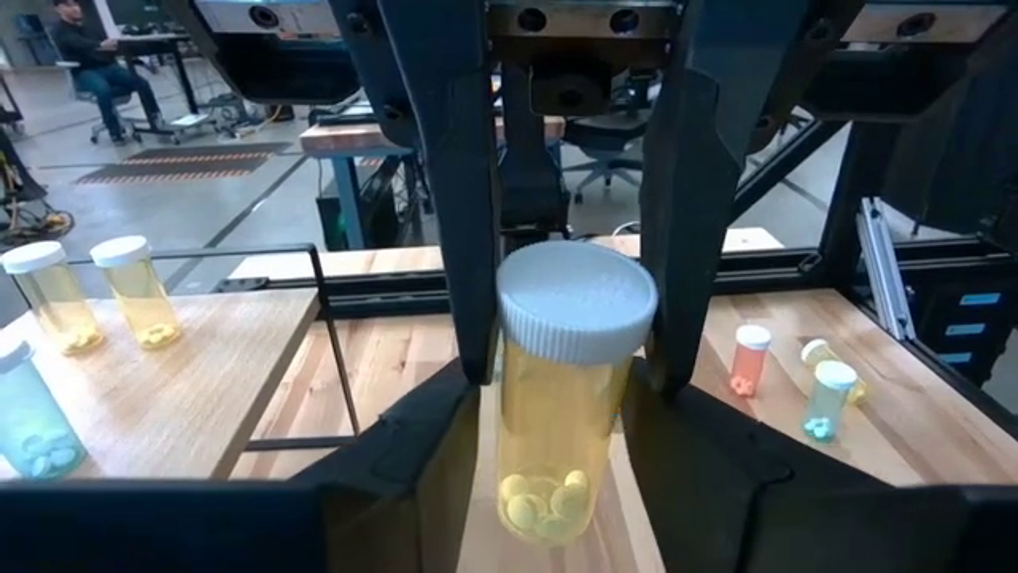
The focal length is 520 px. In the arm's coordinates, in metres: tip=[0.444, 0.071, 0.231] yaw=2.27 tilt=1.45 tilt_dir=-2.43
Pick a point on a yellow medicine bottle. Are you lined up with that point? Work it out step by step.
Yellow medicine bottle: at (121, 255)
Spot straight below the gripper: (560, 380)
Gap right in the picture: about -0.224 m
Gap up in the picture: about 0.164 m
Picture right, in the arm's axes = (cos(yaw), sin(yaw)) = (cos(2.27), sin(2.27)) = (-0.644, 0.765)
Picture up, in the arm's axes = (-sin(yaw), cos(yaw)) = (-0.765, -0.644)
Move = gap right * picture right + gap up * picture up = -0.224 * (-0.644, 0.765) + 0.164 * (-0.765, -0.644) = (0.019, -0.277) m
Target = tip + move = (0.444, 0.071) + (0.019, -0.277) = (0.463, -0.206) m
Distance to move = sqrt(0.019^2 + (-0.277)^2) = 0.278 m
Lined up (within 0.02 m)? 0.278 >= 0.02, so no
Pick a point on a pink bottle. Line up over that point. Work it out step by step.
Pink bottle: at (751, 335)
Spot straight below the gripper: (560, 380)
Gap right in the picture: about 0.175 m
Gap up in the picture: about 0.275 m
Picture right, in the arm's axes = (cos(yaw), sin(yaw)) = (cos(2.27), sin(2.27)) = (-0.644, 0.765)
Picture up, in the arm's axes = (-sin(yaw), cos(yaw)) = (-0.765, -0.644)
Move = gap right * picture right + gap up * picture up = 0.175 * (-0.644, 0.765) + 0.275 * (-0.765, -0.644) = (-0.323, -0.043) m
Target = tip + move = (0.444, 0.071) + (-0.323, -0.043) = (0.121, 0.028) m
Distance to move = sqrt((-0.323)^2 + (-0.043)^2) = 0.326 m
Already lined up (within 0.02 m)? 0.326 >= 0.02, so no
